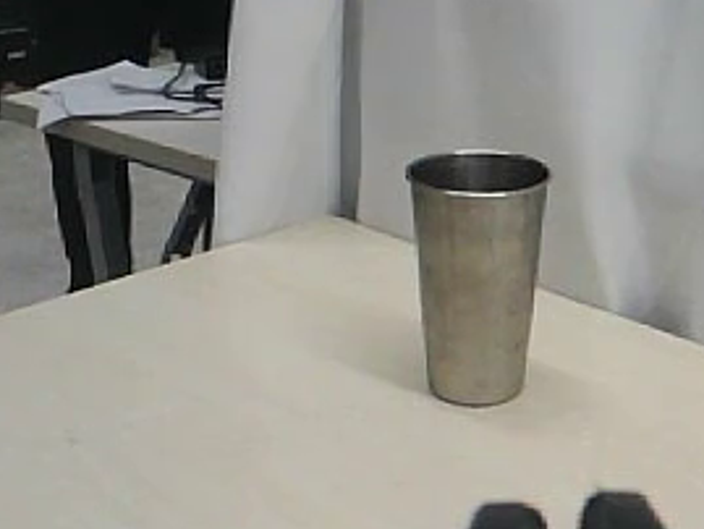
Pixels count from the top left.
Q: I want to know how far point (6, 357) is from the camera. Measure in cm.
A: 89.8 centimetres
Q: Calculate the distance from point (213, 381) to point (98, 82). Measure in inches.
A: 30.8 inches
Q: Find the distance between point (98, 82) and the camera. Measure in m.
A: 1.552 metres
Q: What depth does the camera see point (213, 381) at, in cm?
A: 85.3 centimetres
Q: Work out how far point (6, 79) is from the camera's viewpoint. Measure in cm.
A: 415.6 centimetres
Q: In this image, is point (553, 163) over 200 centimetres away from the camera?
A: no
